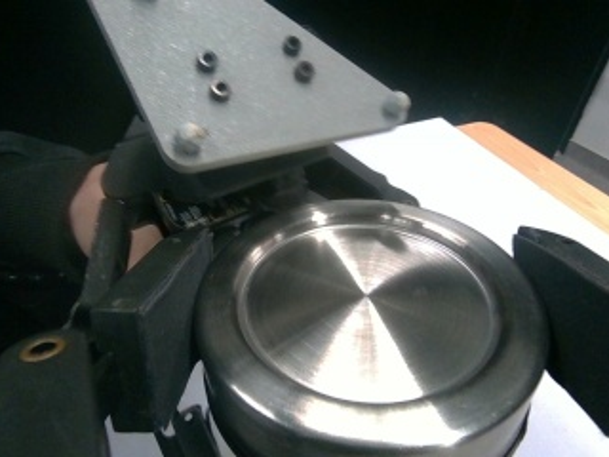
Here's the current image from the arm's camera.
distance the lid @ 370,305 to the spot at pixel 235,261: 29 mm
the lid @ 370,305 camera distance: 79 mm
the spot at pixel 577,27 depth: 1332 mm
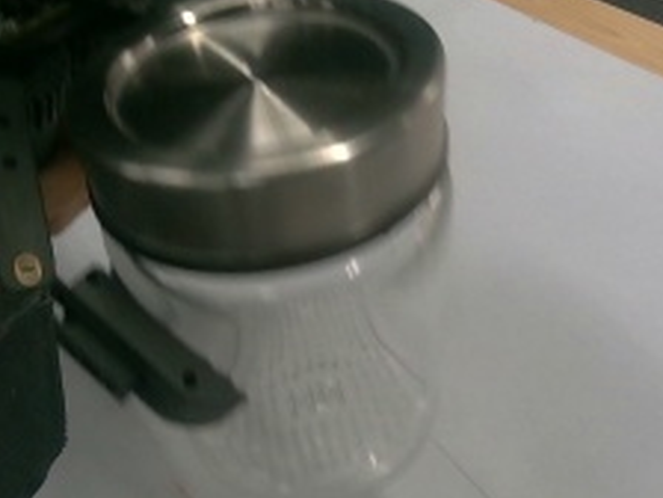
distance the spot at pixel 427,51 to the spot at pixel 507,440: 185 mm
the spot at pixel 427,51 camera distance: 125 mm
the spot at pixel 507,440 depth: 260 mm
